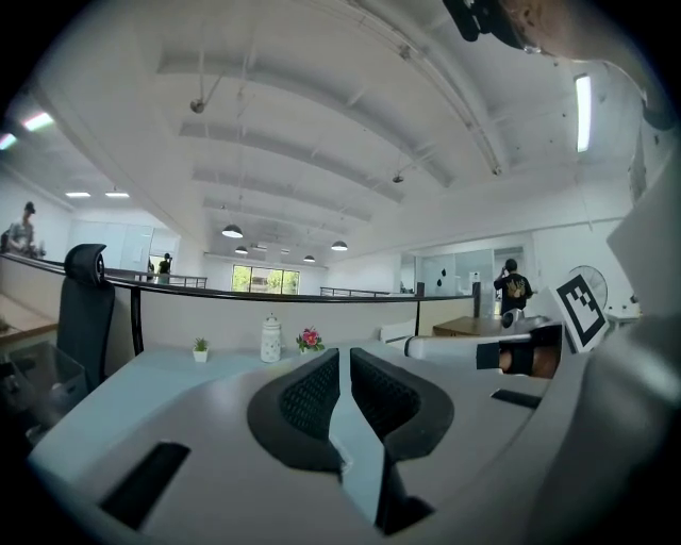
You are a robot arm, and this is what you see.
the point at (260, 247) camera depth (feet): 17.9
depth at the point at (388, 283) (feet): 15.5
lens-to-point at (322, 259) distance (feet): 20.5
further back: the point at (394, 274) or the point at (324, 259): point at (324, 259)
